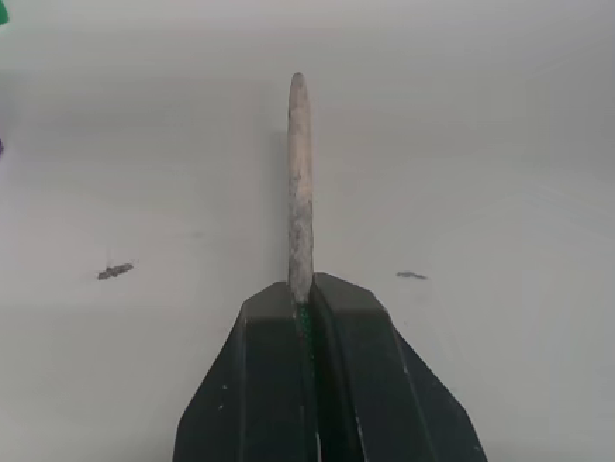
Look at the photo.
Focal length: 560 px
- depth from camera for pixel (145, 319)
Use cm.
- About 10.7 cm.
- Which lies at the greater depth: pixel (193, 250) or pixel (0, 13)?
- Pixel (0, 13).
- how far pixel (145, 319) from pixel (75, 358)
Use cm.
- About 1.5 cm.
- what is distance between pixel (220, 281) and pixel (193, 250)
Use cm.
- About 1.0 cm.
